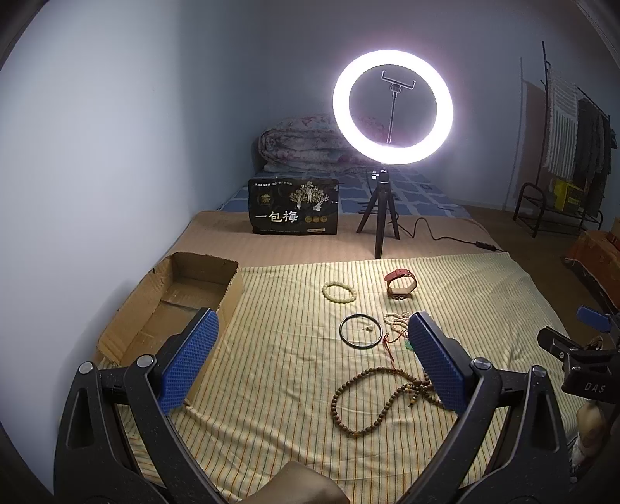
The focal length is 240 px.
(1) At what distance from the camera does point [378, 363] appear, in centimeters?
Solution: 30.2 cm
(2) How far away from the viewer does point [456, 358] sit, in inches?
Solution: 2.6 in
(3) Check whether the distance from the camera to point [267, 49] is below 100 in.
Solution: Yes
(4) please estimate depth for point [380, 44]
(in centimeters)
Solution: 117.7 cm
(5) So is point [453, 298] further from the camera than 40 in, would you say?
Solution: No
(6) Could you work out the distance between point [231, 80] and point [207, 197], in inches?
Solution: 21.6 in
